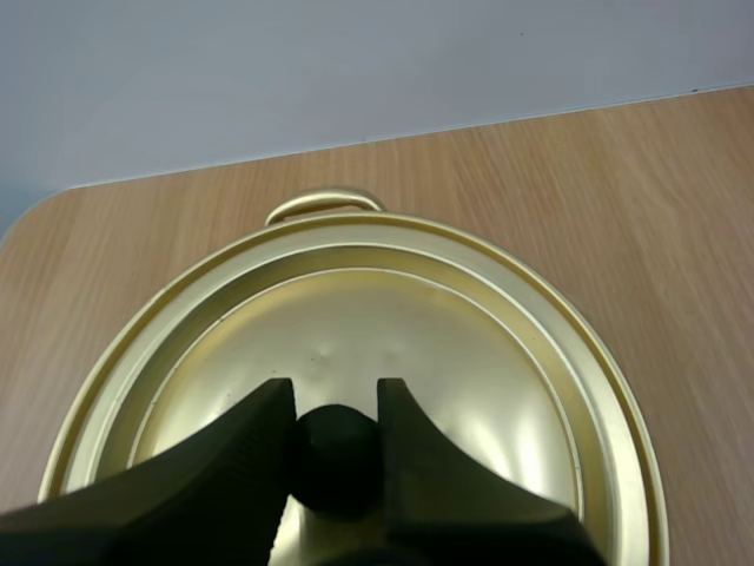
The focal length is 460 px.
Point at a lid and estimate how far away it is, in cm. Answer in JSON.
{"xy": [342, 301], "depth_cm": 16.0}
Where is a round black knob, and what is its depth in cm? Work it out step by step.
Location: (336, 454)
Endpoints: (332, 517), (341, 405)
Size in the image = √((341 - 332)² + (517 - 405)²) = 112 px
True size ≈ 2.6 cm
Distance = focal length · true size / size in the image = 460 · 2.6 / 112 = 10.7 cm
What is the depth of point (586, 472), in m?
0.126
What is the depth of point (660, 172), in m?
0.260
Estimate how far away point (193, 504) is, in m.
0.068
